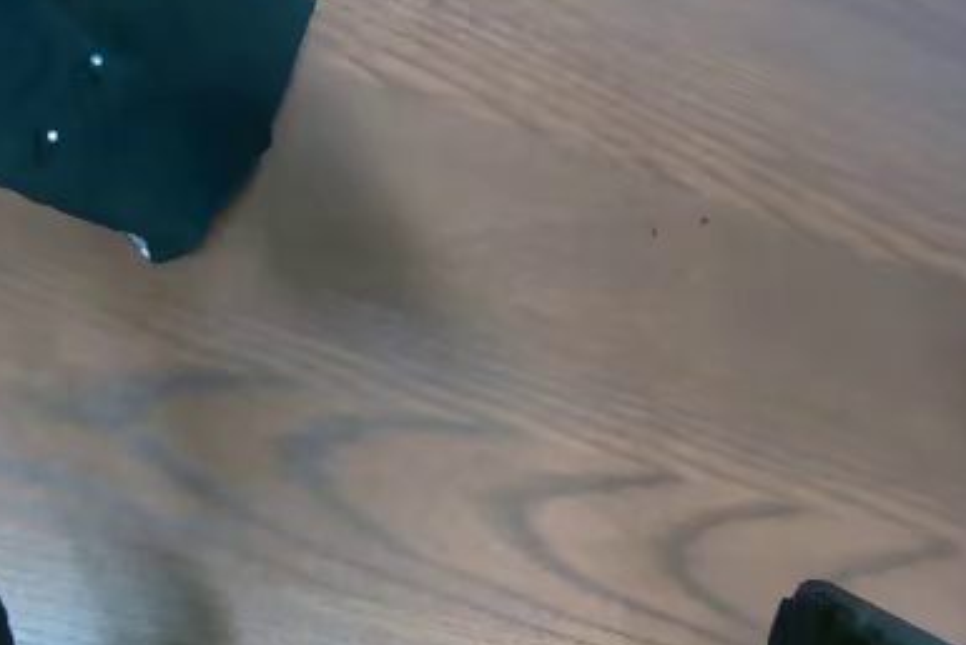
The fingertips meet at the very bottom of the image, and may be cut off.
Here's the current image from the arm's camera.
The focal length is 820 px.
Could you tell me the side and height adjustment to line the gripper up with the folded garment at pixel (x=63, y=58)?
a) 14.1 centimetres to the left, 2.8 centimetres up b) 14.1 centimetres to the right, 2.8 centimetres up c) 14.1 centimetres to the right, 2.8 centimetres down d) 14.1 centimetres to the left, 2.8 centimetres down
-> a) 14.1 centimetres to the left, 2.8 centimetres up
Advance the TCP 50 centimetres along its approach direction: would it remain short of the folded garment at pixel (x=63, y=58)?
a) No b) Yes
-> a) No
